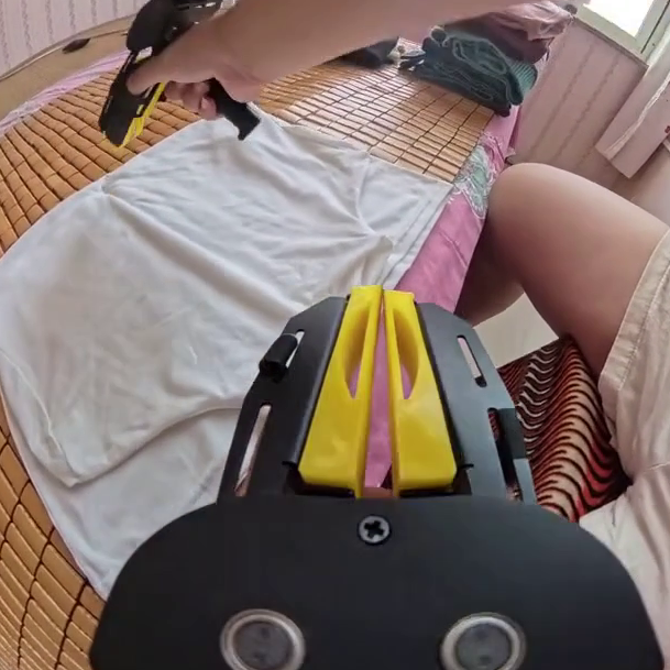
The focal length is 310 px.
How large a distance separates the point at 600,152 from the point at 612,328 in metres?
1.547

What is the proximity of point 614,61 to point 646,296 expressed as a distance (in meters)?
1.621

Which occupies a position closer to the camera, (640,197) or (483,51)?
(483,51)

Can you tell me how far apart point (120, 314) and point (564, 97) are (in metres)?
1.786

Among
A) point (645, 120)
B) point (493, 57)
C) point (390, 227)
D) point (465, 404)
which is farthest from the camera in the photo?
point (645, 120)

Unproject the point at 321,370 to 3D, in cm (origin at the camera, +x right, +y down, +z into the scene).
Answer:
(-0.4, 1.0, 8.8)

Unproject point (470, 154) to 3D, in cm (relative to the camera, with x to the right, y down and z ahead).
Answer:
(21.7, -29.4, 41.9)

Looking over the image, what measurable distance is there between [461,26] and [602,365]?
0.767 metres

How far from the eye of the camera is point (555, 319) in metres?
0.316

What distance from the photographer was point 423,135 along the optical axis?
16.61 inches

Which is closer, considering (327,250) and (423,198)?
(327,250)

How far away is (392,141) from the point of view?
400 millimetres

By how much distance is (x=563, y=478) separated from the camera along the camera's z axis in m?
0.197

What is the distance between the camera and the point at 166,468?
19.1 centimetres

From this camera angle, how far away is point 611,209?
23.8cm

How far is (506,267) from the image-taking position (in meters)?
0.407

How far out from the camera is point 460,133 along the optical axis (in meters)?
0.447

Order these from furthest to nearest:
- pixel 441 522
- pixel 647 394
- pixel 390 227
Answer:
pixel 390 227
pixel 647 394
pixel 441 522

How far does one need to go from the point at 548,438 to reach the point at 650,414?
9.5 cm

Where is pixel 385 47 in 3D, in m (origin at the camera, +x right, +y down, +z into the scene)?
(0.096, -0.701, 0.546)

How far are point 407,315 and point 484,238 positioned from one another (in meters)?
0.401

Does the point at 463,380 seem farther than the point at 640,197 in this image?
No

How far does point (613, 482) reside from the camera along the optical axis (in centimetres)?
19.6
